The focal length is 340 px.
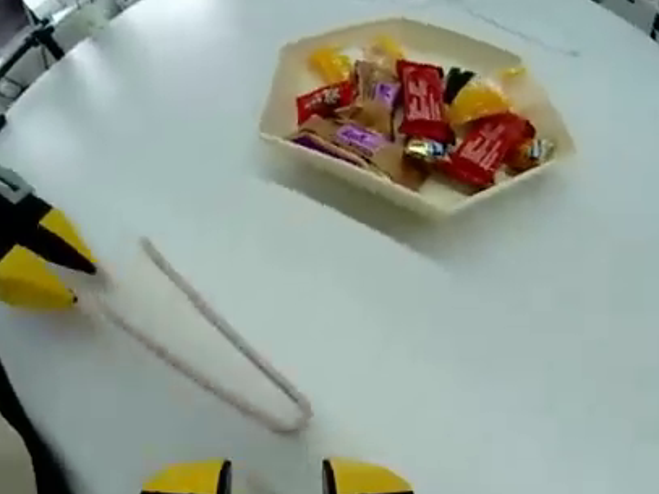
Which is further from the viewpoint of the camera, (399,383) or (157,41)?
(157,41)

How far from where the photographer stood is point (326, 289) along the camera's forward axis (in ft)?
0.482

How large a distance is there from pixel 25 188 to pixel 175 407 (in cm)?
13.3

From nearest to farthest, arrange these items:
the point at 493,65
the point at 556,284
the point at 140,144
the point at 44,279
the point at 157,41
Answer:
the point at 44,279 < the point at 556,284 < the point at 140,144 < the point at 493,65 < the point at 157,41

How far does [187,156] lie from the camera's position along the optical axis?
178 millimetres

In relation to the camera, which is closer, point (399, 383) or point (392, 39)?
point (399, 383)

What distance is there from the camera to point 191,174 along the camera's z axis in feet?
0.567

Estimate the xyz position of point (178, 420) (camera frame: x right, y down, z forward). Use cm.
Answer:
(-6.2, 7.2, 12.1)

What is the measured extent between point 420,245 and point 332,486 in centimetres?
11.1

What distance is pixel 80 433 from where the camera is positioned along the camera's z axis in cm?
11.4

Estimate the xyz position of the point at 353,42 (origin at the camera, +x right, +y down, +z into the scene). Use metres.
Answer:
(0.021, -0.135, 0.198)

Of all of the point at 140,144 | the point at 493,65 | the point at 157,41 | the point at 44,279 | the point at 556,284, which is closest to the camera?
the point at 44,279

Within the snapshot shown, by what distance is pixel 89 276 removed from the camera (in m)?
0.148

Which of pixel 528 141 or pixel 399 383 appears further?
pixel 528 141

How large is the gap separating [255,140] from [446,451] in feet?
0.590

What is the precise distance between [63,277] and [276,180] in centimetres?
12.8

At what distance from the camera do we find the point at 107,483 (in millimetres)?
105

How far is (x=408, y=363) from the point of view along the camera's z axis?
0.134 meters

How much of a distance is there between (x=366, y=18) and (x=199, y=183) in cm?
20.7

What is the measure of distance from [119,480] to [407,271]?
0.539ft

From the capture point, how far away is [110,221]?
16.1cm

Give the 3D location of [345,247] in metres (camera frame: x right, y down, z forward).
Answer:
(0.007, 0.000, 0.155)

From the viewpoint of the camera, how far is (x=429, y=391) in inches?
5.10
